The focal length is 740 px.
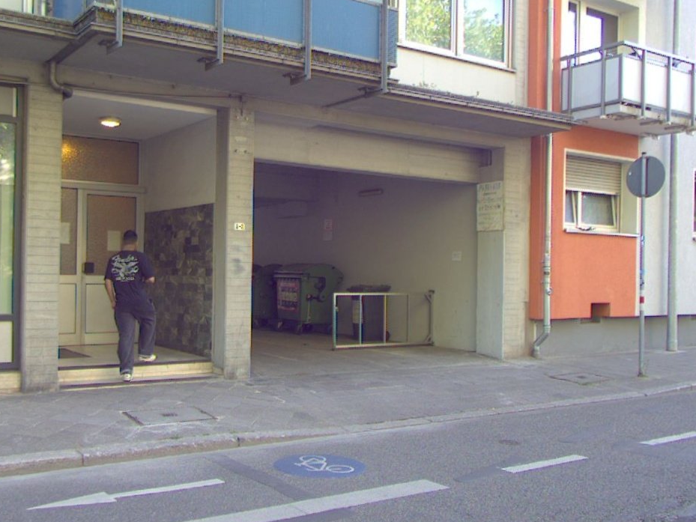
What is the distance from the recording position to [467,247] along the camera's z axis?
44.0ft

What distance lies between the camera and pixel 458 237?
13.5m

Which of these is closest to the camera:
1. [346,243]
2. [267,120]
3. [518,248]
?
[267,120]

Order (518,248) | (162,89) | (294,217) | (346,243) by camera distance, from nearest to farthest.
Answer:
(162,89), (518,248), (346,243), (294,217)

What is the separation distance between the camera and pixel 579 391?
10.1 m

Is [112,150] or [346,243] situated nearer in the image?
[112,150]

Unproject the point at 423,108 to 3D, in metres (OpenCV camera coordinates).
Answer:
(1.03, -2.09, 10.88)

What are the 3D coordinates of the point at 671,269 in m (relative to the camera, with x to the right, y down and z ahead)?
(6.17, 0.15, 15.66)

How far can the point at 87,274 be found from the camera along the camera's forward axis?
34.7 ft

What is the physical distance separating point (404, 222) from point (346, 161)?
11.5ft

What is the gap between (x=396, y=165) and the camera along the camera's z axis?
11974 mm

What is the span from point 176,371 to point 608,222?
9326 mm

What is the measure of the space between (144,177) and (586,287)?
796 cm

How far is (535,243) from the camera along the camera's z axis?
13.0 meters

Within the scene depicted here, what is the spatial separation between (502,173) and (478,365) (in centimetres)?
321

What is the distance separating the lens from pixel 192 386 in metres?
8.40

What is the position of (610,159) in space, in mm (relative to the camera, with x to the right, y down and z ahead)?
(4824, -1833, 14890)

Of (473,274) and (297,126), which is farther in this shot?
(473,274)

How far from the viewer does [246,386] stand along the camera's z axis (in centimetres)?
868

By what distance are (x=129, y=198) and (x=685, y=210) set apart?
11036 millimetres

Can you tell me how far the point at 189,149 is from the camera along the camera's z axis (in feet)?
32.7

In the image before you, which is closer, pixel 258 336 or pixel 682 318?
pixel 258 336

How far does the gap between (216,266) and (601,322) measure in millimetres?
8174
